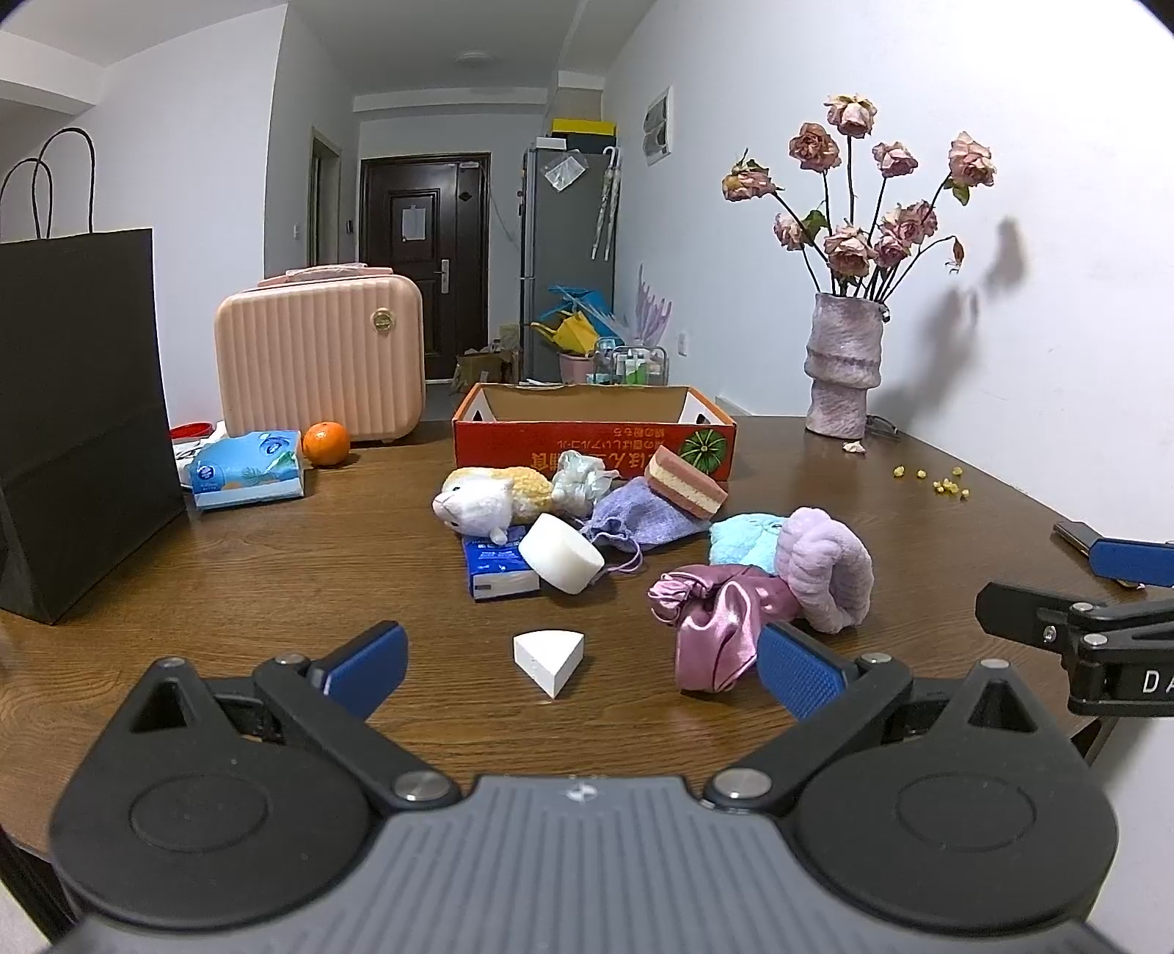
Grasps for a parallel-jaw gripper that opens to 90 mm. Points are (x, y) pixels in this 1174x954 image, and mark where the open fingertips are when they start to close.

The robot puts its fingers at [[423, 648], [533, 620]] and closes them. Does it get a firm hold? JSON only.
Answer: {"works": false, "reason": "misses"}

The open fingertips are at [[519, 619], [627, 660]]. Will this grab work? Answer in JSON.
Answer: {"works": false, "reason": "slips"}

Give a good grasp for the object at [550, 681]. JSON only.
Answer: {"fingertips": [[499, 666], [600, 665]]}

